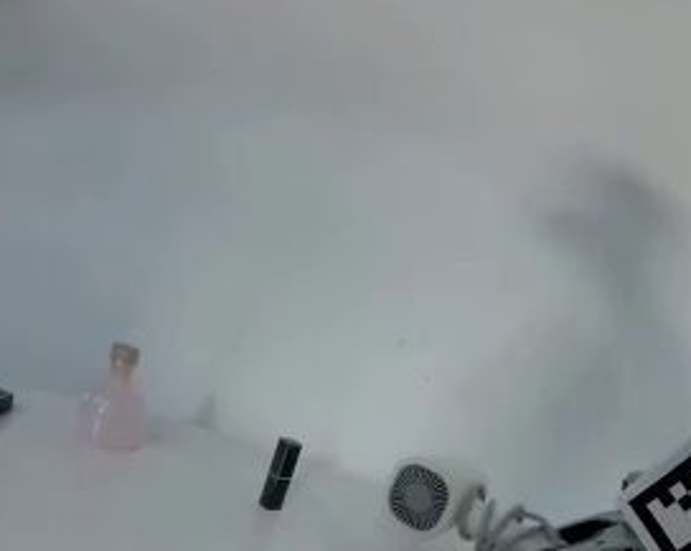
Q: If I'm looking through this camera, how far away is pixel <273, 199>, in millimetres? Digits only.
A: 641
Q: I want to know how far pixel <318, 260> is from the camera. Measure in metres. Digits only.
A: 0.60
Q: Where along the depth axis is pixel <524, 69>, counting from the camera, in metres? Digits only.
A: 0.64
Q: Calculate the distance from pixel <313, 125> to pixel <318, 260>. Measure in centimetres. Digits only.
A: 24
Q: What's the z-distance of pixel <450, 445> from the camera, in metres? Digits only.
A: 0.50
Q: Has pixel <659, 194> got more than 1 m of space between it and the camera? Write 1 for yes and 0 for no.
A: 0
